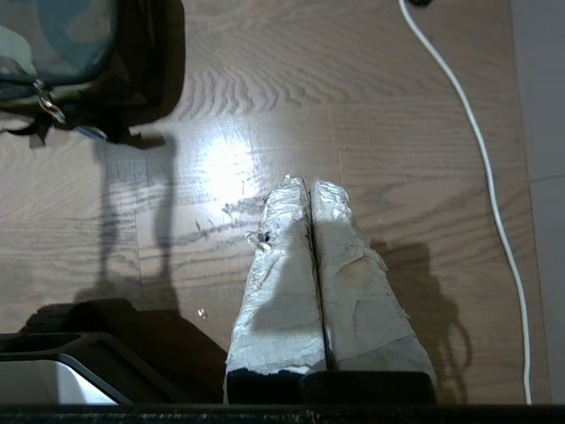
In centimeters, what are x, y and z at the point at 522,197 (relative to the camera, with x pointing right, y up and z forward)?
(35.5, 2.1, 56.8)

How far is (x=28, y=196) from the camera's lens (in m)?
0.599

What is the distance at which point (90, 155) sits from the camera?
59.6cm

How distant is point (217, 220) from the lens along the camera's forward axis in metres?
0.587

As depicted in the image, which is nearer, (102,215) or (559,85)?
(559,85)

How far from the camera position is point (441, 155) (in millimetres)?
572

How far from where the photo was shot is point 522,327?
57.1 cm

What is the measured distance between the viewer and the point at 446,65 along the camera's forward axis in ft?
1.873

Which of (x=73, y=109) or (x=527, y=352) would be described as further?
(x=527, y=352)

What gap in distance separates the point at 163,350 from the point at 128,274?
0.131 meters

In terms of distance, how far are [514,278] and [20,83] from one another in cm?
70.9

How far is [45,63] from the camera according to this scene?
0.429m

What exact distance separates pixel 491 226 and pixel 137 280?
545 millimetres

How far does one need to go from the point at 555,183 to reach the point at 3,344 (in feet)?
2.220

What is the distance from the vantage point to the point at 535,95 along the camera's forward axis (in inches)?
20.98

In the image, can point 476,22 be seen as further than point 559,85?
Yes

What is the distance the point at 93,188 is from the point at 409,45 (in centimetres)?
53.3

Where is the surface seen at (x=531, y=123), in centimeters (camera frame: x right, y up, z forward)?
(35.4, 12.5, 54.7)

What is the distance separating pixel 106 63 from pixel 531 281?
0.651m

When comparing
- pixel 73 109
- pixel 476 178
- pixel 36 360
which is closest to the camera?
pixel 36 360

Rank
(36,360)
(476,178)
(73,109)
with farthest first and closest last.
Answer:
(476,178) → (73,109) → (36,360)

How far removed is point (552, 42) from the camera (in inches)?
19.31

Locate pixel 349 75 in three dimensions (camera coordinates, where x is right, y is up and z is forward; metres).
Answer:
(0.101, 0.207, 0.580)
